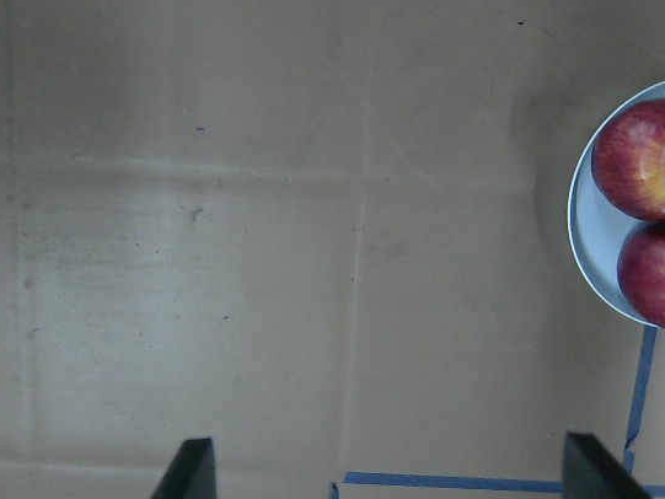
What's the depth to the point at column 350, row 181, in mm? 415mm.
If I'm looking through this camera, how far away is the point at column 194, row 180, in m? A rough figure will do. 0.41m.
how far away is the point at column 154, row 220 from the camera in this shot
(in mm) 420mm.
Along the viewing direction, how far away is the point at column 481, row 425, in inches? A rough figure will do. 18in.
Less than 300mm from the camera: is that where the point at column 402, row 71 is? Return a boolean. False
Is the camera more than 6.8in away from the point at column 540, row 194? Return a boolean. True
